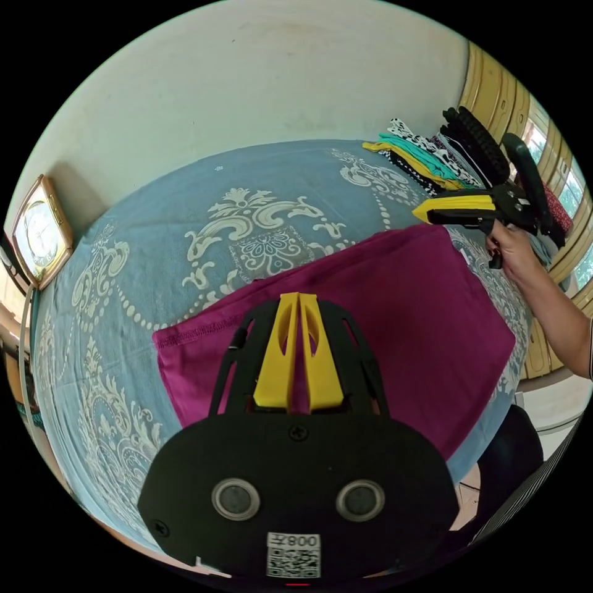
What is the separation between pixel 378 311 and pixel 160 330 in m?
0.278

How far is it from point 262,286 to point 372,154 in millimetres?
673

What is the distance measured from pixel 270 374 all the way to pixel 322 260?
182 mm

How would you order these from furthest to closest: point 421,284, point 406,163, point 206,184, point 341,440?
point 406,163 → point 206,184 → point 421,284 → point 341,440

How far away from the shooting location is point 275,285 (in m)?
0.205

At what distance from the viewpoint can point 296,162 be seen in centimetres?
37.6

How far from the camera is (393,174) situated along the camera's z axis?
404 millimetres

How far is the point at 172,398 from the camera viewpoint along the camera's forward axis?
0.511 feet

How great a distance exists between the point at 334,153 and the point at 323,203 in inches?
12.27

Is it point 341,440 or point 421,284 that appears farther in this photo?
point 421,284

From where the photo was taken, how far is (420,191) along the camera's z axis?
380 mm

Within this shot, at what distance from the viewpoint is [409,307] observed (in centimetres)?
20.8

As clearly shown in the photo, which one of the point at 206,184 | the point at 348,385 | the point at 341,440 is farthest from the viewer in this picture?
the point at 206,184

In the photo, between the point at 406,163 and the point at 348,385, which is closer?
the point at 348,385

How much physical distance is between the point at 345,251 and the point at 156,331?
0.276m

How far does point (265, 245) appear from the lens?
0.255 metres

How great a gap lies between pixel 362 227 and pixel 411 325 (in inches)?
7.45

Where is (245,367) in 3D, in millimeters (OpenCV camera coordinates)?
(-23, 30, 72)

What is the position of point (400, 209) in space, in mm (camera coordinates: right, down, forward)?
(233, -208, 320)

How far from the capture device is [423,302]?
0.693ft

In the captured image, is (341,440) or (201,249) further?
(201,249)

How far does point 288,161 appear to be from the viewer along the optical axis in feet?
1.230

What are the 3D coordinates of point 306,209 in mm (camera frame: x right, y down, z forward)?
(16, -168, 294)
